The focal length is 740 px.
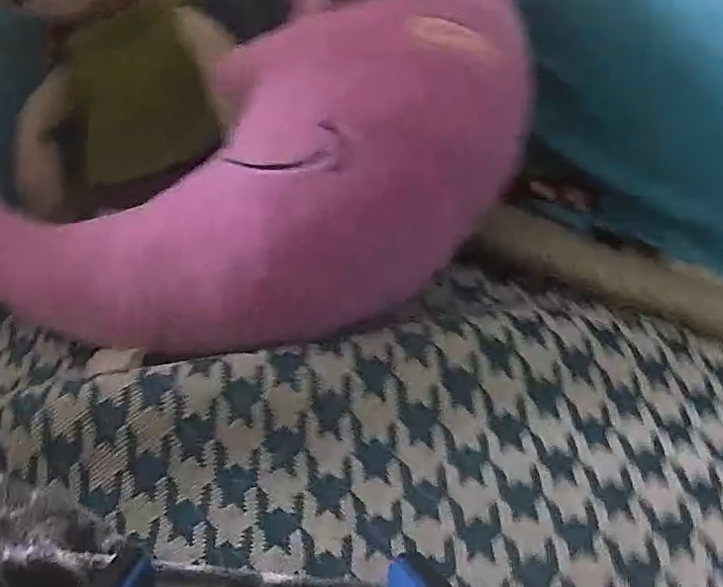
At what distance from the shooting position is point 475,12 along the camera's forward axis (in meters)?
0.306

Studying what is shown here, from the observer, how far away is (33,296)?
0.310 metres

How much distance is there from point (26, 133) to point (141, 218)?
15.6cm

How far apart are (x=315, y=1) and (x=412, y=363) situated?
17.7cm

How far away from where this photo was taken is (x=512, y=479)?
24.4 cm

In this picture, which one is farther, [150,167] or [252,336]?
[150,167]

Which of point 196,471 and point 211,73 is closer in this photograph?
point 196,471

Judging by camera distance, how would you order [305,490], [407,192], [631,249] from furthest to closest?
1. [631,249]
2. [407,192]
3. [305,490]

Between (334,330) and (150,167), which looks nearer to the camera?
(334,330)

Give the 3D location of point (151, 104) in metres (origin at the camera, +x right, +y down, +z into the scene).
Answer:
(-0.109, -0.104, 0.377)

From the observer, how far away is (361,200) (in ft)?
0.899

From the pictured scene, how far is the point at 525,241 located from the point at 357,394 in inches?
5.51

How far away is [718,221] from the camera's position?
331 millimetres

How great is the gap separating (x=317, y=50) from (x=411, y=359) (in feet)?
0.440

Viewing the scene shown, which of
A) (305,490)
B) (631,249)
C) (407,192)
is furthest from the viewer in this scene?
(631,249)

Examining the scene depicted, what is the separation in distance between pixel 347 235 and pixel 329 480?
0.293ft

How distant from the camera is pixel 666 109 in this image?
0.343 m

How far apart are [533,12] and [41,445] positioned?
0.330m

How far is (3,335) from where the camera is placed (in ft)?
1.043

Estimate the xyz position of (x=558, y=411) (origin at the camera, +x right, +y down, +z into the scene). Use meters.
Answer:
(0.074, 0.042, 0.269)

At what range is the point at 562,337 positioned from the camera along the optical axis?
11.51 inches

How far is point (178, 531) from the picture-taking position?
232 mm

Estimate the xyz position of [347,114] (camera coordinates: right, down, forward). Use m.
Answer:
(-0.004, -0.069, 0.281)
